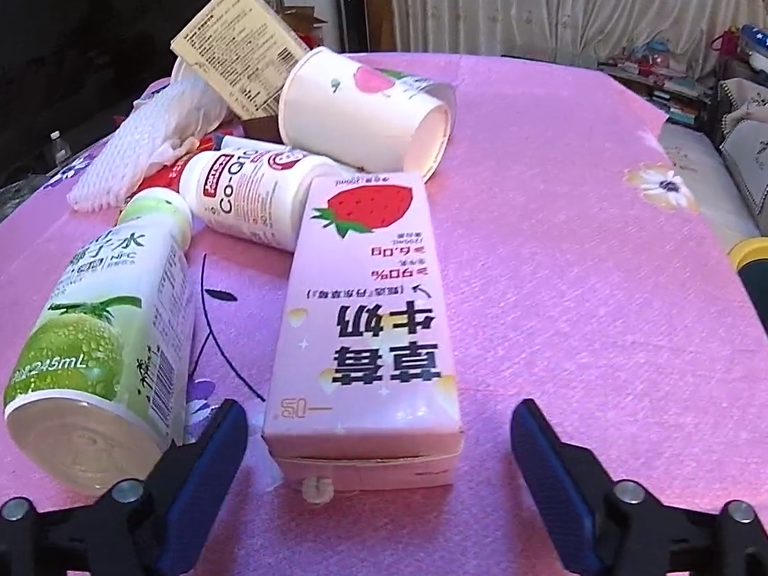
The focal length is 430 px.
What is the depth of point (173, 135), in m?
0.28
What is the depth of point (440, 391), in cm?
10.0
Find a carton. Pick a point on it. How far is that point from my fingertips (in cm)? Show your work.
Where the fingertips would meet: at (381, 415), depth ≈ 12.9 cm
Carton: at (364, 389), depth ≈ 10.2 cm
Forward = object depth − fingertip depth = 10.2 − 12.9 = -2.7 cm
Right of the fingertips ≈ -0.4 cm
Down from the fingertips ≈ -1.4 cm
Straight-line distance = √(forward² + right² + down²) = √((-2.7)² + (-0.4)² + (-1.4)²) = 3.1 cm
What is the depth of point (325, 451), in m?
0.10
